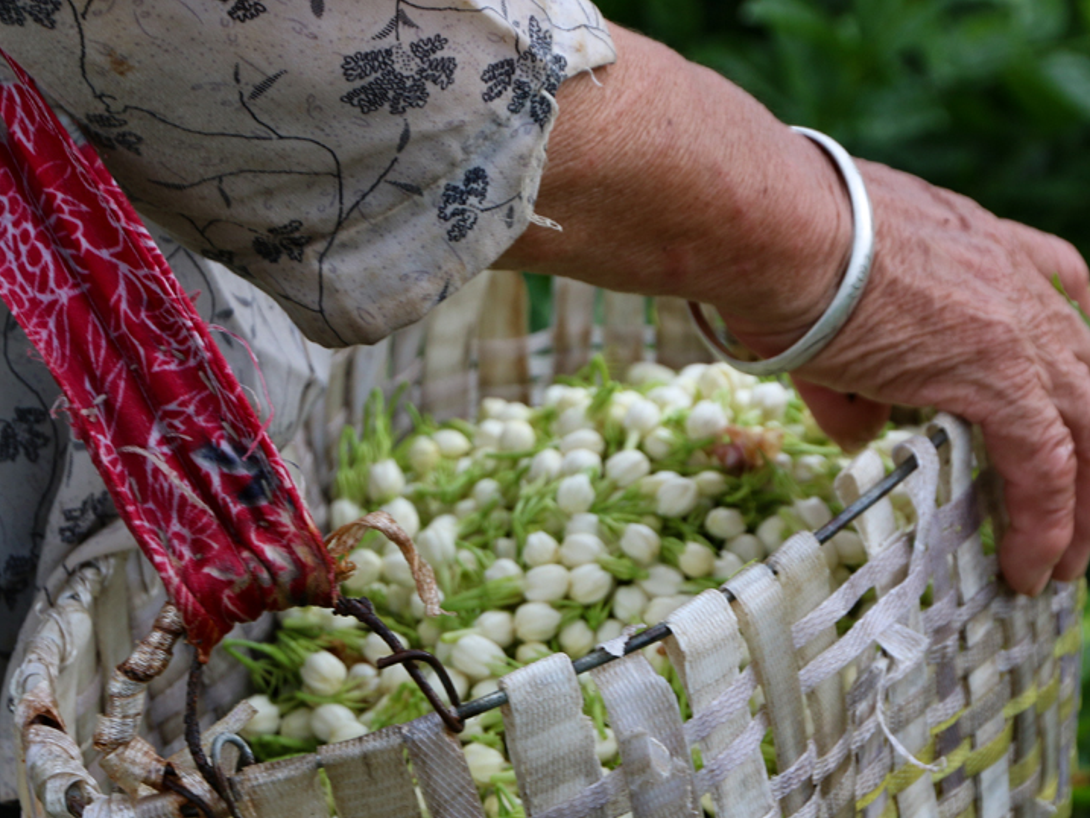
I need to know which of the rusty metal hook at <201, 754> and the white bangle bracelet at <838, 303> is farther from the camera. -> The white bangle bracelet.
Quick check: width of the white bangle bracelet at <838, 303>? -> 2.5 inches.
Estimate how far the white bangle bracelet at <838, 303> lies from the rusty metal hook at <201, 754> in the physical scene. -> 9.3 inches.
